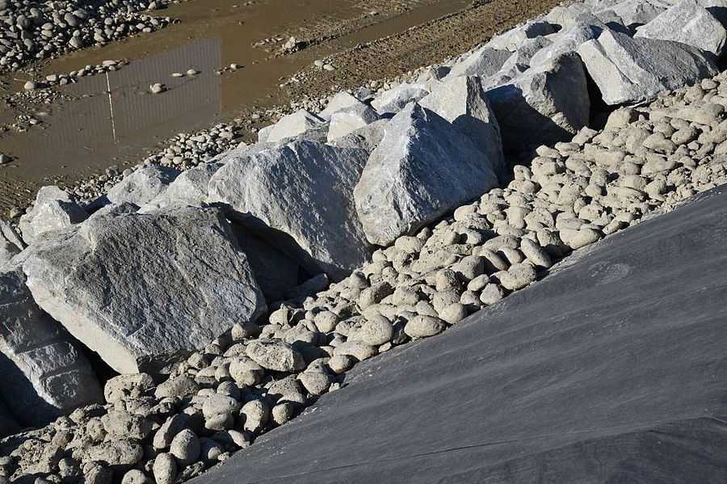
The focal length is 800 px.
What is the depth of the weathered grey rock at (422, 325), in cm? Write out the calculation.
Endpoints: (404, 330), (445, 324)
Physical size ~ 19.7 cm
Size in the image = sqrt((445 - 404)**2 + (330 - 324)**2) = 41 px
Distance from the camera = focal length * physical size / size in the image = 800 * 19.7 / 41 = 384.4 cm
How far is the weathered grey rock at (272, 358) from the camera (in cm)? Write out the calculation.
Endpoints: (246, 354), (303, 358)
Physical size ~ 27.0 cm
Size in the image = sqrt((303 - 246)**2 + (358 - 354)**2) = 57 px
Distance from the camera = focal length * physical size / size in the image = 800 * 27.0 / 57 = 378.9 cm
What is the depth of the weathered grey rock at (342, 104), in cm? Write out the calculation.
Endpoints: (317, 114), (355, 96)
Physical size ~ 36.1 cm
Size in the image = sqrt((355 - 317)**2 + (114 - 96)**2) = 42 px
Distance from the camera = focal length * physical size / size in the image = 800 * 36.1 / 42 = 687.6 cm
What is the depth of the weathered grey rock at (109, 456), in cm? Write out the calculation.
Endpoints: (83, 457), (144, 453)
Physical size ~ 25.0 cm
Size in the image = sqrt((144 - 83)**2 + (457 - 453)**2) = 61 px
Distance from the camera = focal length * physical size / size in the image = 800 * 25.0 / 61 = 327.9 cm
